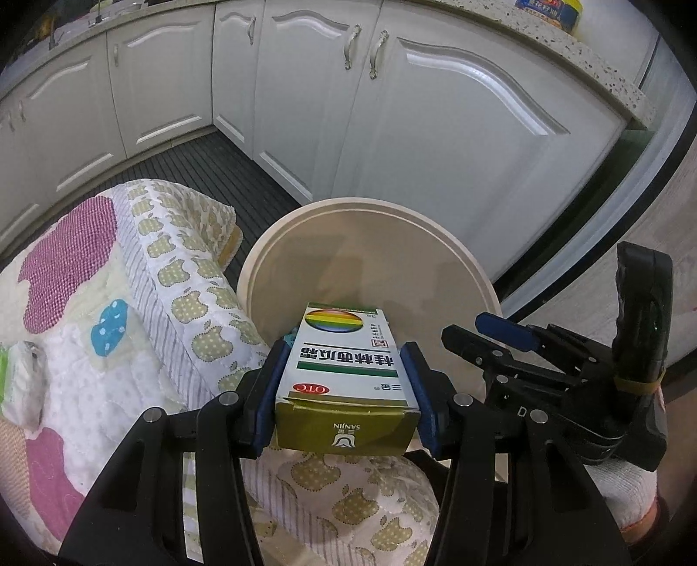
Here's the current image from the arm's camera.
In the comparison between the cream round trash bin near (305,261) and the surface at (274,234), the closer to the camera is the surface at (274,234).
The distance between the lens and the surface at (291,176) is 0.792 m.
When the surface at (381,487) and the surface at (296,425) are compared by camera distance, the farther is the surface at (381,487).
Seen from the camera, the surface at (187,99) lies at a depth of 0.839 m.
From the lens, the surface at (335,342) is about 0.121 m away.
